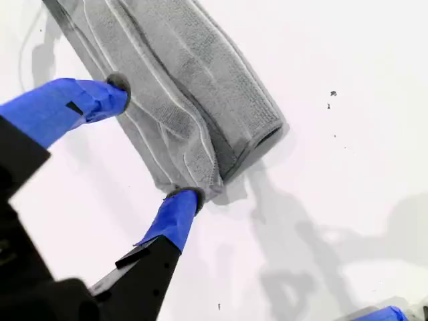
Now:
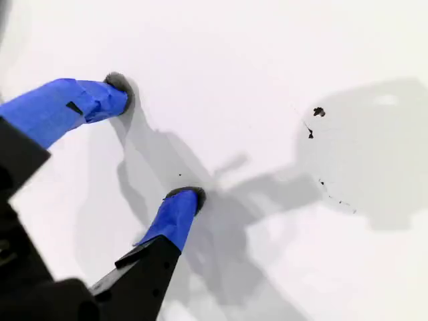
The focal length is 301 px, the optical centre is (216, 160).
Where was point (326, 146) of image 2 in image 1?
[337, 113]
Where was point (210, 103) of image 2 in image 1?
[272, 93]
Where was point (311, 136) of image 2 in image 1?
[328, 107]
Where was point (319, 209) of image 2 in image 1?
[334, 153]
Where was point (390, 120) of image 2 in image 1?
[370, 95]
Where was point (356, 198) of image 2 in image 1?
[356, 143]
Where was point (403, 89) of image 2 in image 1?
[376, 78]
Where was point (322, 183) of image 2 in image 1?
[336, 135]
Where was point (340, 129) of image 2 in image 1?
[345, 102]
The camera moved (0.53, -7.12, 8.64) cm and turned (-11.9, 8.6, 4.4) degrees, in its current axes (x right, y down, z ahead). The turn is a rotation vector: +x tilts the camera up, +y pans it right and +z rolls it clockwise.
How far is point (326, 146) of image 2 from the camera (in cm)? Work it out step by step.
Same point in image 1: (337, 113)
Lens distortion: small
Corrected for the turn = (337, 113) rotated by (11.9, -8.6, -4.4) degrees = (286, 42)
Disparity in y = 42 - 146 = -104 px
Pixels from centre = 42 - 160 = -118 px
Depth = (focal length * move down - pixels from centre * move ahead) / disparity = (301 * (-7.12) - (-118) * 8.64) / (-104) = (-2143.12 - (-1019.52)) / (-104) = -1123.6 / (-104) = 10.8 cm
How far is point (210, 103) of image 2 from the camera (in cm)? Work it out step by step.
Same point in image 1: (272, 93)
Lens distortion: small
Corrected for the turn = (272, 93) rotated by (11.9, -8.6, -4.4) degrees = (220, 22)
Disparity in y = 22 - 103 = -81 px
Pixels from centre = 22 - 160 = -138 px
Depth = (focal length * move down - pixels from centre * move ahead) / disparity = (301 * (-7.12) - (-138) * 8.64) / (-81) = (-2143.12 - (-1192.32)) / (-81) = -950.8 / (-81) = 11.7 cm
